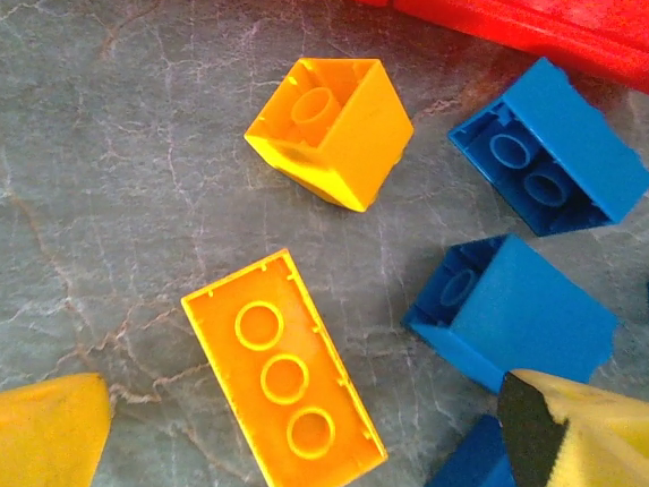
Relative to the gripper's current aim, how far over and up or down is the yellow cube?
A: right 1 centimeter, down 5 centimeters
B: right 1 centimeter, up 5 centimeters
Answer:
B
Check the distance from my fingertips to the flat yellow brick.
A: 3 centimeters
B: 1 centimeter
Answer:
A
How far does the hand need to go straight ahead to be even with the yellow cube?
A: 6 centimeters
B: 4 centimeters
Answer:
B
